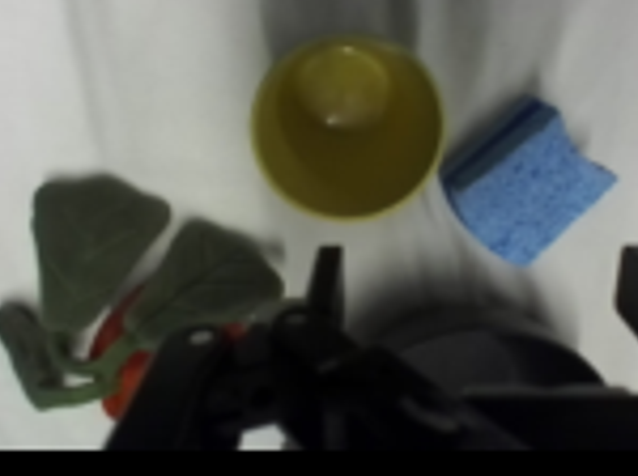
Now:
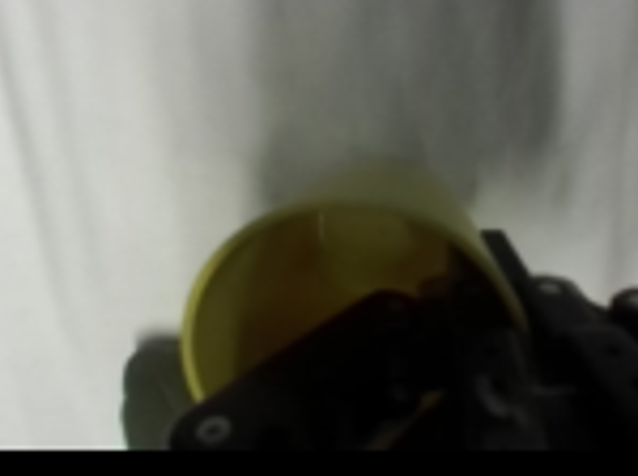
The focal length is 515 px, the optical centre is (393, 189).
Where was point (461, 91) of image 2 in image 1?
out of view
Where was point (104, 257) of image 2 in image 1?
[19, 113]
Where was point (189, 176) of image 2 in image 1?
[78, 53]
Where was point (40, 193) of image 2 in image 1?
out of view
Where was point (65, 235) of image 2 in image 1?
out of view
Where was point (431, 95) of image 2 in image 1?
out of view
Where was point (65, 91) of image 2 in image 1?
out of view
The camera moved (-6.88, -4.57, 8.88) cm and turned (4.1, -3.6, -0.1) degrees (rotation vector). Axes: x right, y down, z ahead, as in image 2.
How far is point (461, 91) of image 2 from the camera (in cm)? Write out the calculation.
Same point in image 1: out of view, so can't triangulate
Depth by eye ≈ 18.2 cm
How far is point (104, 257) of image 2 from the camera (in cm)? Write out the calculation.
Same point in image 1: (19, 113)
Lens distortion: small
Corrected for the turn = (19, 113) rotated by (-4.1, 3.6, 0.1) degrees = (69, 152)
Parallax in y = 152 − 257 = -105 px
Pixels from centre = 152 − 189 = -37 px
Depth = (focal length × move down − pixels from centre × move ahead) / parallax = (515 × (-4.57) − (-37) × 8.88) / (-105) = (-2353.55 − (-328.56)) / (-105) = -2024.99 / (-105) = 19.3 cm
